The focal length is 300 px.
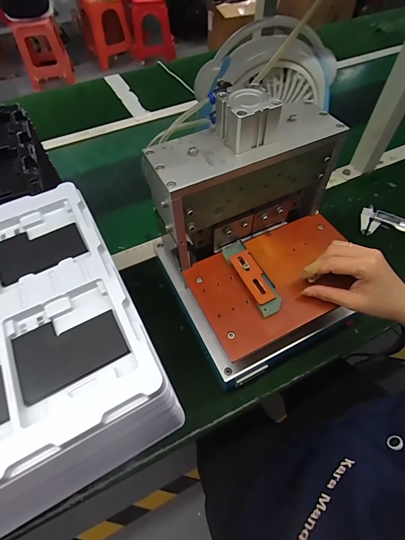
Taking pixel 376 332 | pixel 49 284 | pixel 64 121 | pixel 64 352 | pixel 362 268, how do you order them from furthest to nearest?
pixel 64 121 > pixel 376 332 > pixel 362 268 > pixel 49 284 > pixel 64 352

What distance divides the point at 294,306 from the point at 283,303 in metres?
0.014

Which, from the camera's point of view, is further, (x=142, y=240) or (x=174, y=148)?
(x=142, y=240)

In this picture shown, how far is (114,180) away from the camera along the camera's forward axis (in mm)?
675

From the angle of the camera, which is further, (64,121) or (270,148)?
(64,121)

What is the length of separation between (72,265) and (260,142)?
23.8 cm

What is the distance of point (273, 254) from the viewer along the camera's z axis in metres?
0.409

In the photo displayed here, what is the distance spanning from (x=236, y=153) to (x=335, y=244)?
0.162 meters

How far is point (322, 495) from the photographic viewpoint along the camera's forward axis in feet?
0.714

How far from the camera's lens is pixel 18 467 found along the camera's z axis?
0.209 metres

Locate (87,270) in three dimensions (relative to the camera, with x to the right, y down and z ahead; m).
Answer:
(-0.115, 0.000, 0.296)

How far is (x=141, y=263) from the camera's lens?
0.540 m

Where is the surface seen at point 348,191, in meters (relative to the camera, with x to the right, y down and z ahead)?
(0.319, -0.170, 0.645)

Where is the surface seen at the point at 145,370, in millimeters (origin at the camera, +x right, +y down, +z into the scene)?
(-46, 82, 242)

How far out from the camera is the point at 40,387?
24.1 centimetres

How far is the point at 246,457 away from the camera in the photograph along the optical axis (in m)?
0.500

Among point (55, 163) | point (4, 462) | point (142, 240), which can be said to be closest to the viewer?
point (4, 462)

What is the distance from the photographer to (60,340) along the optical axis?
26.4cm

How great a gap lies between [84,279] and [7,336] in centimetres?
8.1

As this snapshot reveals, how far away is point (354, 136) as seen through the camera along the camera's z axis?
728 millimetres

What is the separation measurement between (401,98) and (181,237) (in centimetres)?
58.6

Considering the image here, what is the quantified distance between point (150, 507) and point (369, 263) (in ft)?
3.296

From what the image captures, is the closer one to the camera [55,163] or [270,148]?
[270,148]
